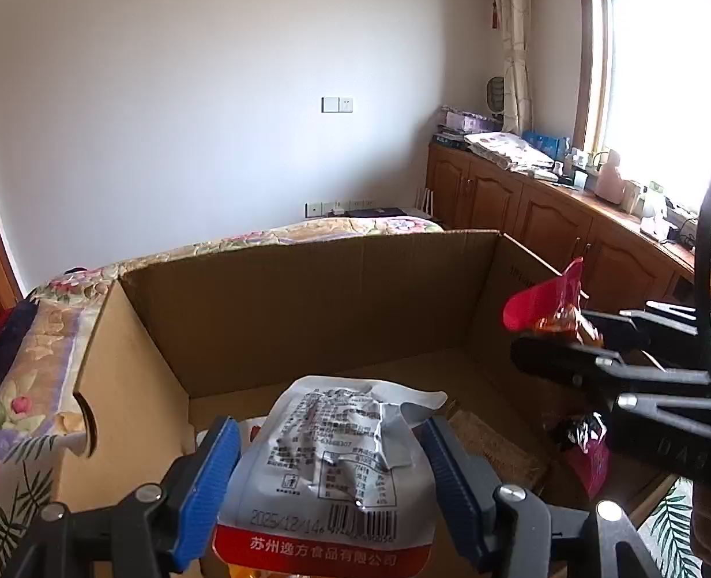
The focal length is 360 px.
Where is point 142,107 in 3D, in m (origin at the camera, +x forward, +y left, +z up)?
(1.306, 0.980, 0.908)

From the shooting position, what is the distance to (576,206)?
117.4 cm

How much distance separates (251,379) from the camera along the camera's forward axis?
0.274m

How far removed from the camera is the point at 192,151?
154.0cm

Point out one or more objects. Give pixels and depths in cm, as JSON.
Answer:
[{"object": "grey packet", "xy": [335, 456], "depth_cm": 9.5}, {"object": "cardboard box", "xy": [312, 295], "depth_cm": 25.5}]

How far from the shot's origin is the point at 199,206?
67.05 inches

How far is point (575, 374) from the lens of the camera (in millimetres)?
119

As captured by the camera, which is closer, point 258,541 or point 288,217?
point 258,541

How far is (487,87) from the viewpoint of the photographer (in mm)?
1896

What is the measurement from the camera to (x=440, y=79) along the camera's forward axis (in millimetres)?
1802

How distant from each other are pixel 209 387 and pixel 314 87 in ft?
5.758

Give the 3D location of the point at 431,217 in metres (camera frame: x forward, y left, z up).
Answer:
(2.084, -0.456, 0.438)

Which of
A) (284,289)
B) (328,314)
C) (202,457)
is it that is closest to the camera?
(202,457)

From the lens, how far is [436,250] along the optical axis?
0.274m

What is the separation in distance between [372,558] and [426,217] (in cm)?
209.5

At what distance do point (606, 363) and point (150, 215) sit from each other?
193.6cm

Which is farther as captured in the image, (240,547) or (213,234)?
(213,234)

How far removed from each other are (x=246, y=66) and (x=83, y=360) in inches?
69.16
